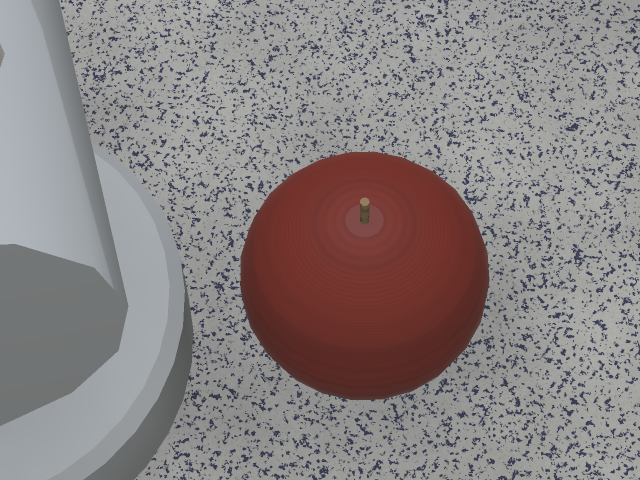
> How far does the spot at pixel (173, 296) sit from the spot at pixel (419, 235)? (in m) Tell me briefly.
About 0.075 meters.
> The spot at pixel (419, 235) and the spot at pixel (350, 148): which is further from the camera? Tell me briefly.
The spot at pixel (350, 148) is further.
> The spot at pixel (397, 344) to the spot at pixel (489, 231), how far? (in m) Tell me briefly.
They're about 0.085 meters apart.
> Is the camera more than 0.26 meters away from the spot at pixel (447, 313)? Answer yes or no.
yes
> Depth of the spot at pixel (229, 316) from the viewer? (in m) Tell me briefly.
Estimated at 0.497 meters.
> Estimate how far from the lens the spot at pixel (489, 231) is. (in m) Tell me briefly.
The spot at pixel (489, 231) sits about 0.509 meters away.
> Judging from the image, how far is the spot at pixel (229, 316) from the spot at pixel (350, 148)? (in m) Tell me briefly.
My estimate is 0.070 meters.
